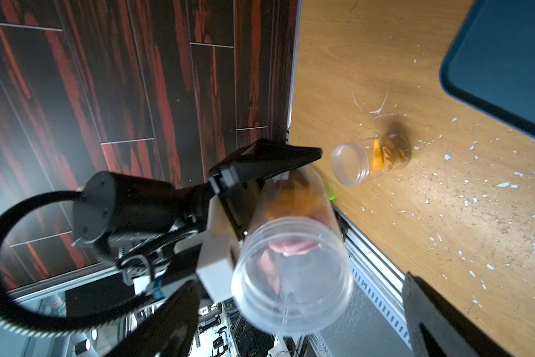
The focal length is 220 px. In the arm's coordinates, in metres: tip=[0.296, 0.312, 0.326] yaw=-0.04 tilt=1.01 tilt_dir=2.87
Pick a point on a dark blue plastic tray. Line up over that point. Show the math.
Dark blue plastic tray: pixel (524, 65)
Where the gripper would land: (345, 267)
Error right in the image: about -0.021 m (as if seen from straight overhead; perspective puts the point's pixel right of the landing spot)
Error up in the image: about 0.113 m
Image right, in the arm's axes = (cos(yaw), sin(yaw)) = (cos(-0.04), sin(-0.04)) = (0.999, -0.040)
Image up, in the arm's axes = (-sin(yaw), cos(yaw)) = (0.040, 0.999)
Move = error right * image right + error up * image up = -0.021 * (0.999, -0.040) + 0.113 * (0.040, 0.999) = (-0.016, 0.114) m
Target = tip + move = (0.296, 0.312) + (-0.016, 0.114) = (0.280, 0.426) m
Length of the move = sqrt((-0.016)^2 + 0.114^2) = 0.115 m
Already lined up (within 0.02 m)? 0.115 >= 0.02, so no
